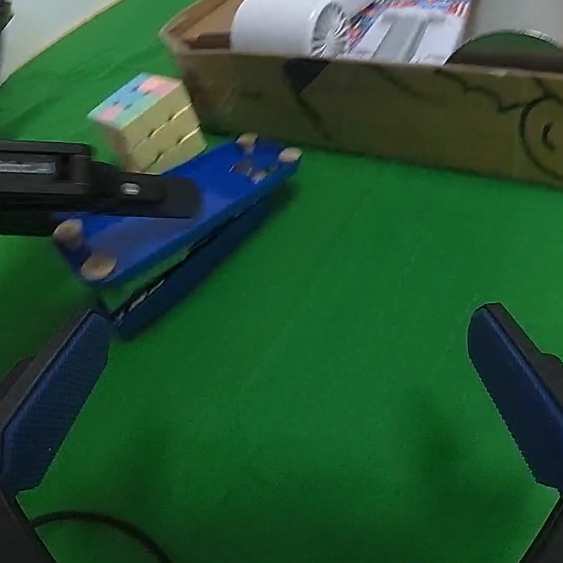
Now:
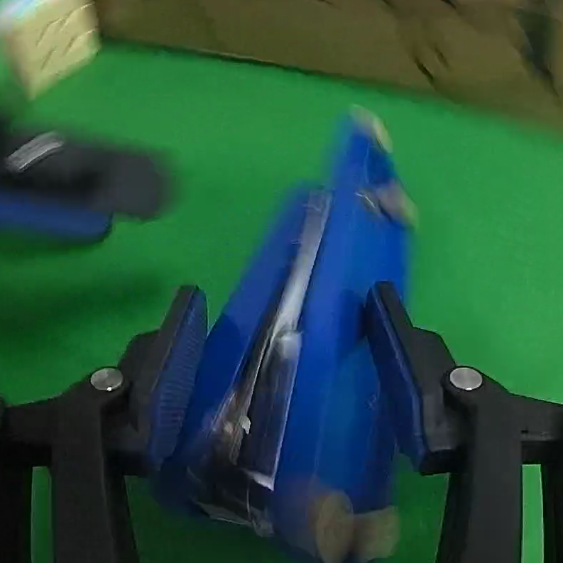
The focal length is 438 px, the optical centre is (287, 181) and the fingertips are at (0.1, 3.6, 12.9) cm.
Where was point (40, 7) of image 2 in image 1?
[142, 114]
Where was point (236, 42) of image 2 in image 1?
[344, 137]
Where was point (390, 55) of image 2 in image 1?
[494, 145]
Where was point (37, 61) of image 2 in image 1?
[147, 165]
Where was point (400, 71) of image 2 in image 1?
[503, 158]
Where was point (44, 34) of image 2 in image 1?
[149, 139]
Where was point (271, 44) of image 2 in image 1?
[380, 140]
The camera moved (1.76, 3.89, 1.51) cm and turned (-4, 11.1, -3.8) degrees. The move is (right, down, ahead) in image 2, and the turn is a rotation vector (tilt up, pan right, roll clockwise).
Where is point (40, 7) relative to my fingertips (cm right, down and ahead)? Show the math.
In image 1: (142, 114)
Lens distortion: too large to triangulate
Depth ≈ 24.7 cm
Right of the camera ≈ -16.9 cm
Down from the camera ≈ -11.9 cm
From the fingertips = (right, down, depth) - fingertips = (-16.9, -11.9, 24.7) - (0.1, 3.6, 12.9) = (-17.0, -15.5, 11.8) cm
Between the fingers? no
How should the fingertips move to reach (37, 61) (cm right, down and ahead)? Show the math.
In image 1: (147, 165)
Lens distortion: too large to triangulate
Depth ≈ 26.1 cm
Right of the camera ≈ -17.4 cm
Down from the camera ≈ -8.4 cm
From the fingertips = (right, down, depth) - fingertips = (-17.4, -8.4, 26.1) - (0.1, 3.6, 12.9) = (-17.5, -12.0, 13.2) cm
Between the fingers? no
